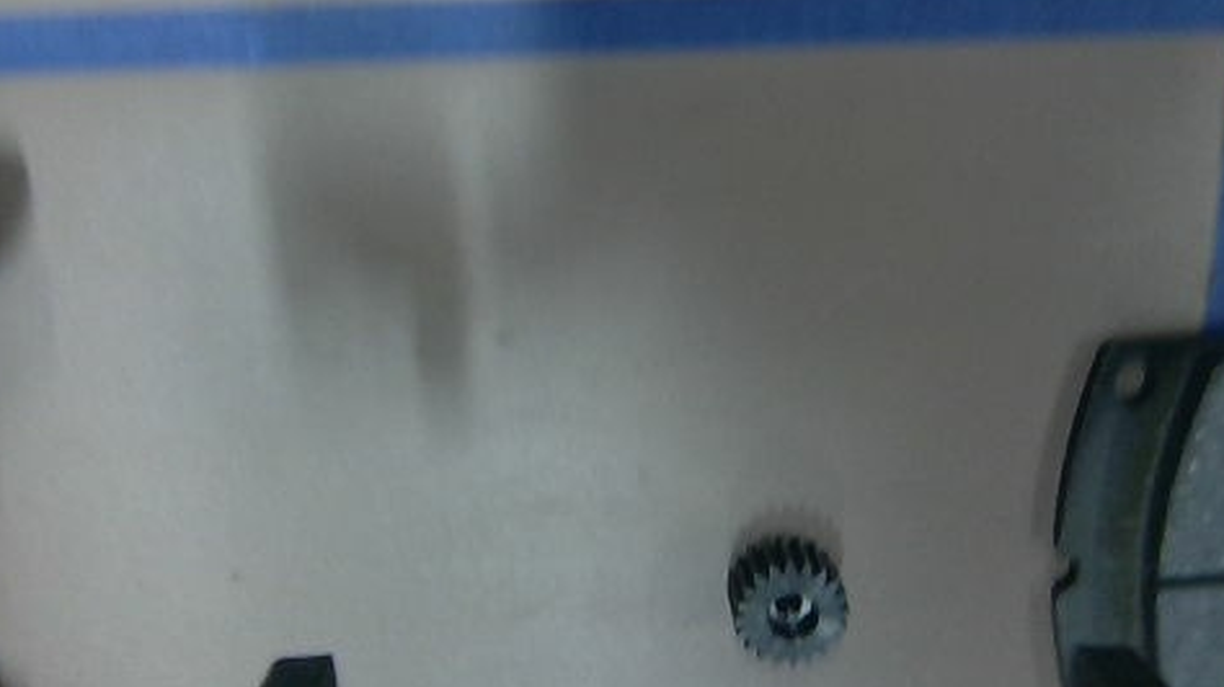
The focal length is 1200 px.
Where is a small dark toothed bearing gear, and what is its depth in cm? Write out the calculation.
Location: (788, 603)
Edges: (731, 609), (842, 589)
Span in pixels = √((842 − 731)² + (609 − 589)²) = 113 px
Actual span ≈ 2.1 cm
Distance = focal length × actual span / span in pixels = 1200 × 2.1 / 113 = 22.3 cm
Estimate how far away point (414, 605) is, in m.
0.229
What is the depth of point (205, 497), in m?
0.222
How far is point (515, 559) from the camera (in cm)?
22.7
